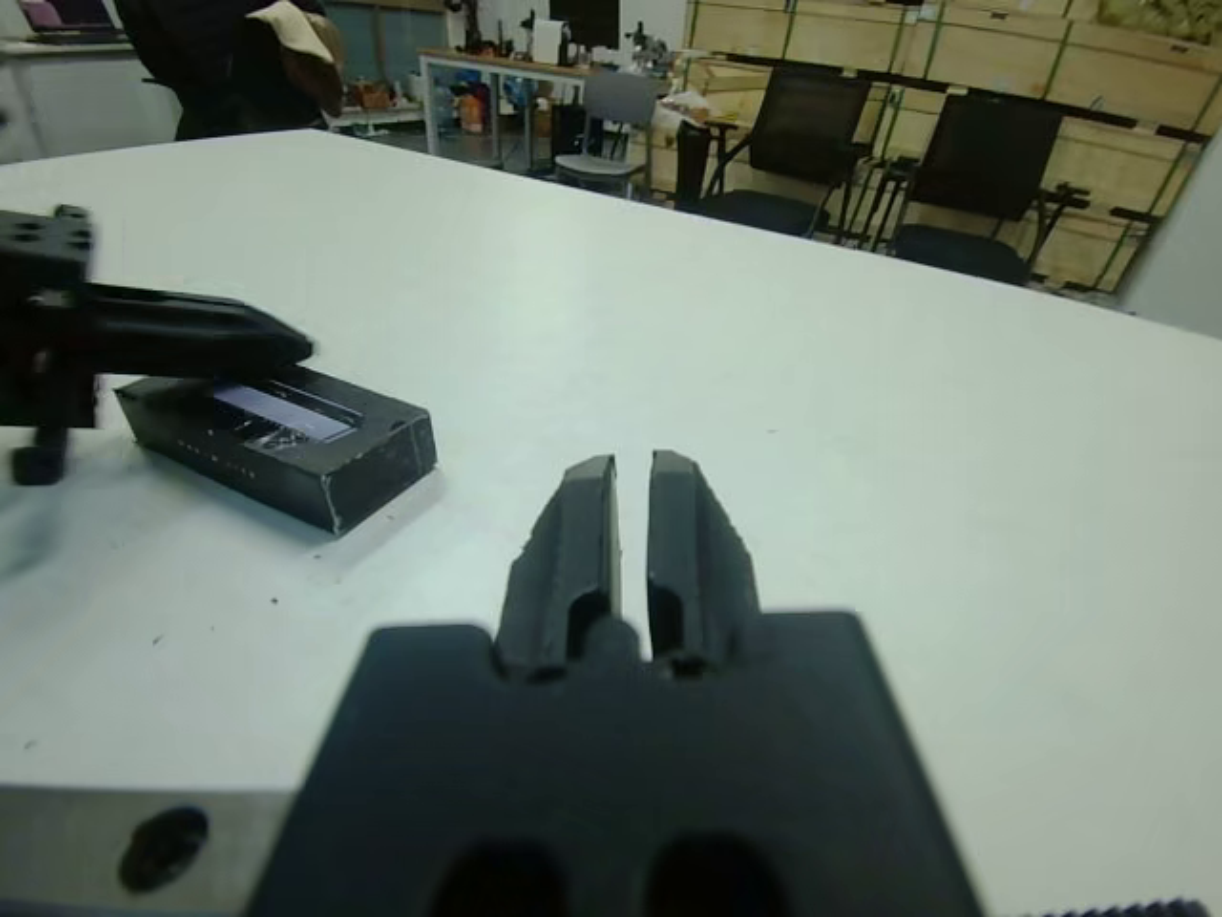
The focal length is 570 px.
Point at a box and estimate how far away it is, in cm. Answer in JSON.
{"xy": [308, 442], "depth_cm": 20.4}
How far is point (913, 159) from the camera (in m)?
2.173
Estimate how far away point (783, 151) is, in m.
2.222
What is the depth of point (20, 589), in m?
0.169
